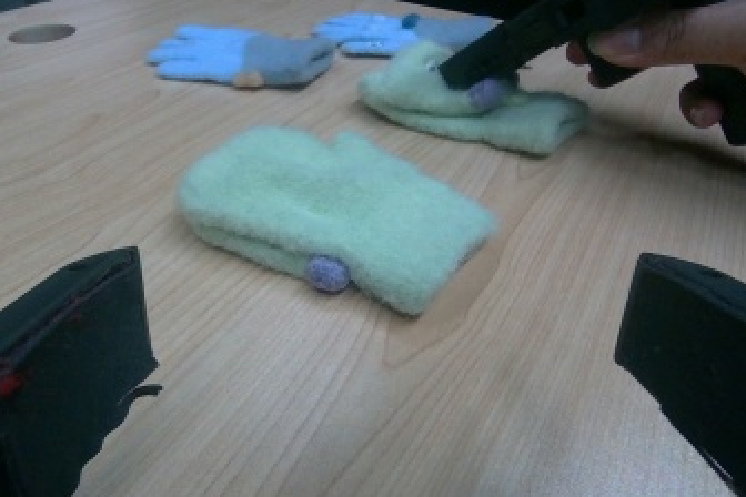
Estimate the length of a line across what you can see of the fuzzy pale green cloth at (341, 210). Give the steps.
Real size ≈ 11.0 cm
Edge pixels: (196, 162), (470, 253)
Size in pixels = sqrt((470 - 196)^2 + (253 - 162)^2) = 289 px
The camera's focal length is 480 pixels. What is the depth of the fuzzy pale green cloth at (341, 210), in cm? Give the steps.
Distance = focal length * real size / size in pixels = 480 * 11.0 / 289 = 18.3 cm
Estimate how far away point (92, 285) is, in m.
0.074
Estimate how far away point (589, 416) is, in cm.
13.7
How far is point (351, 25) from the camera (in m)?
0.378
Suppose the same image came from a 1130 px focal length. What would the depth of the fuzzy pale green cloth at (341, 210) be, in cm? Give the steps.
Distance = focal length * real size / size in pixels = 1130 * 11.0 / 289 = 43.0 cm
